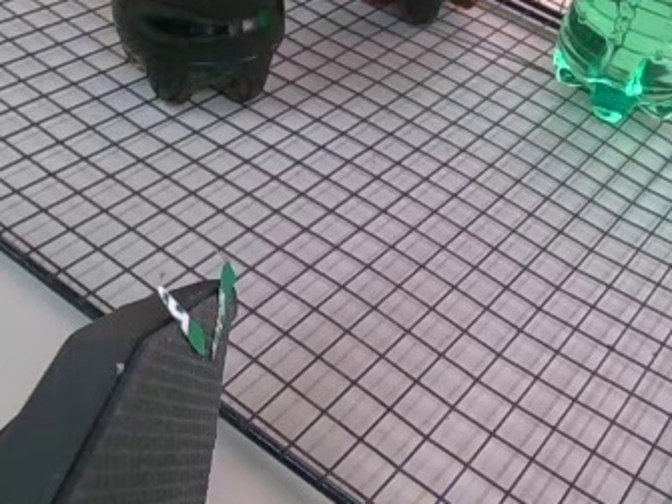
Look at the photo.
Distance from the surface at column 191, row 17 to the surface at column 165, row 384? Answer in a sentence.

As the crow flies, the surface at column 165, row 384 to the surface at column 191, row 17 is 218mm.

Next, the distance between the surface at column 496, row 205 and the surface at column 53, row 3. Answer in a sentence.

The distance from the surface at column 496, row 205 to the surface at column 53, row 3 is 215mm.

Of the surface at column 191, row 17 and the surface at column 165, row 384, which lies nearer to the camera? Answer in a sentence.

Comparing how far the surface at column 191, row 17 and the surface at column 165, row 384 are from the camera, the nearer is the surface at column 165, row 384.

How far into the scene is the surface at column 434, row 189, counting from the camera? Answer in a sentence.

The surface at column 434, row 189 lies at roughly 295mm from the camera.

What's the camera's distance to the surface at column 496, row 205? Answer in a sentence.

By my estimate, the surface at column 496, row 205 is 291mm from the camera.

